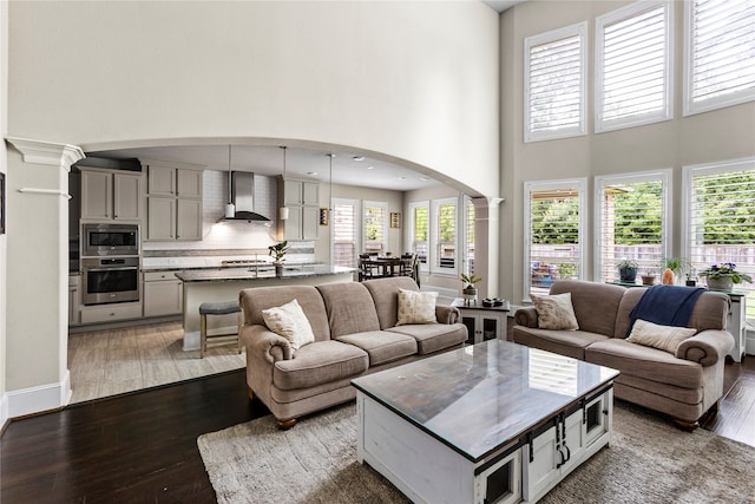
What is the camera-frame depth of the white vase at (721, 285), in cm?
406.4
